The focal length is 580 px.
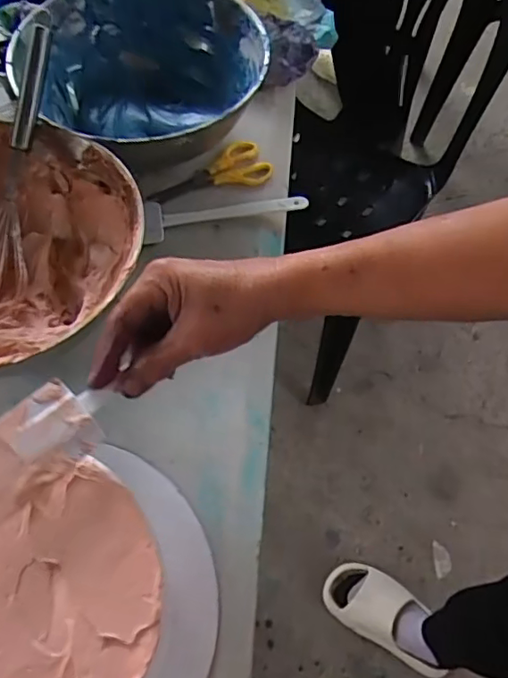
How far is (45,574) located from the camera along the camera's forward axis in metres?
0.333

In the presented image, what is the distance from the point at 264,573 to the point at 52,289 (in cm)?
79.9

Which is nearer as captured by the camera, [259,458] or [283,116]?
[259,458]

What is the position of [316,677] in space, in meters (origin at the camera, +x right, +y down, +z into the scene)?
(0.111, 0.606, 1.037)

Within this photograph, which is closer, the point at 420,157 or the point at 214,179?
the point at 214,179

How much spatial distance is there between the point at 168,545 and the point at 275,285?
208 millimetres

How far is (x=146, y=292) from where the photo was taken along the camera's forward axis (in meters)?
0.350

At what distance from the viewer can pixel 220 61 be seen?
0.631 m

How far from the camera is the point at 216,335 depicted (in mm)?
355

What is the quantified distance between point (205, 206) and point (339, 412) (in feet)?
2.607

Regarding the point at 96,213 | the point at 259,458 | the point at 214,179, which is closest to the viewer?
the point at 259,458

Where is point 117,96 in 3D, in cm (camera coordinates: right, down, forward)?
(-15.3, -27.1, 64.3)

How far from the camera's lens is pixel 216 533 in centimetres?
43.0

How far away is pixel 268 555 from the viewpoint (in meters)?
1.118

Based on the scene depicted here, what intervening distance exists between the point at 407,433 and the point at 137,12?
984 millimetres

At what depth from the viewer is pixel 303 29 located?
2.241 feet

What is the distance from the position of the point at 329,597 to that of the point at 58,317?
84.4cm

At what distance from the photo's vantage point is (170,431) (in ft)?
1.520

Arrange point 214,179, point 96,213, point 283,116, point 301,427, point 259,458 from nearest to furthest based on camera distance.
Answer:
point 259,458, point 96,213, point 214,179, point 283,116, point 301,427

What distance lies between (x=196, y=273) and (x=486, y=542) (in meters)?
1.042

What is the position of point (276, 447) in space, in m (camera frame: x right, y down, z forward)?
(0.047, 0.231, 1.228)

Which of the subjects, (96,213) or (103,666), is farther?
(96,213)

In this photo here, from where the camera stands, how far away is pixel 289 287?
0.352 meters
